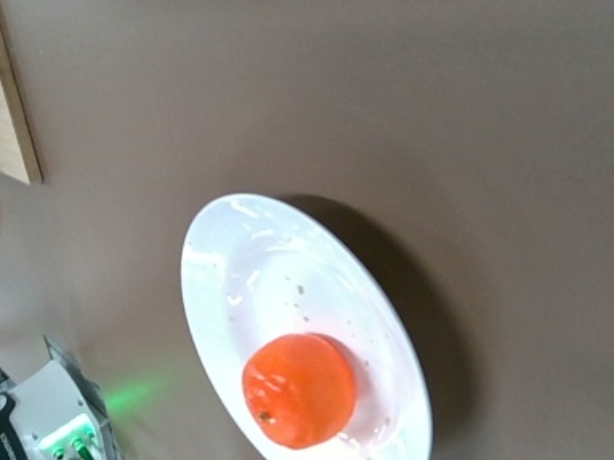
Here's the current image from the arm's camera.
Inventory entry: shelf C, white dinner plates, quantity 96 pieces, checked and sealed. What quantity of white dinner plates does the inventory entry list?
The entry lists 96 pieces.

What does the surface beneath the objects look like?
It is a plain, smooth, brownish-grey surface.

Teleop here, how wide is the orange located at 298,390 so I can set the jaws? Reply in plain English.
2.8 inches wide.

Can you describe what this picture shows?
A round orange fruit sits on a shiny white oval-looking dish on a brownish-grey surface, with a pale device giving off green light at the lower left and a light wooden edge at the upper left.

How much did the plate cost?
The photo doesn't show the plate's price, so I can't tell.

